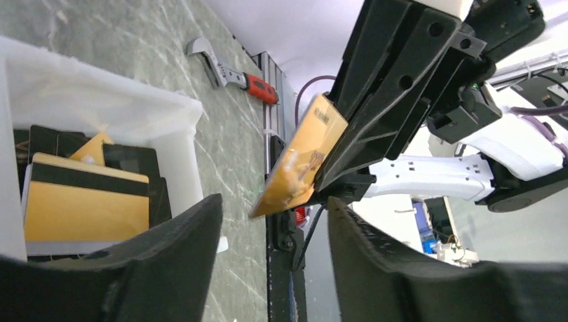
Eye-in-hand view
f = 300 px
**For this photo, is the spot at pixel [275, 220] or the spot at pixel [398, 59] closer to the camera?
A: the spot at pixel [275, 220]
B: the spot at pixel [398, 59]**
B

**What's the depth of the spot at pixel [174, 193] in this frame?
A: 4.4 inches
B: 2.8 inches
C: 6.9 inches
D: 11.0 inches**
D

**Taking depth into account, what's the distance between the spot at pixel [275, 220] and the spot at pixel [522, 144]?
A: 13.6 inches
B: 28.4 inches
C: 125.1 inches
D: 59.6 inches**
A

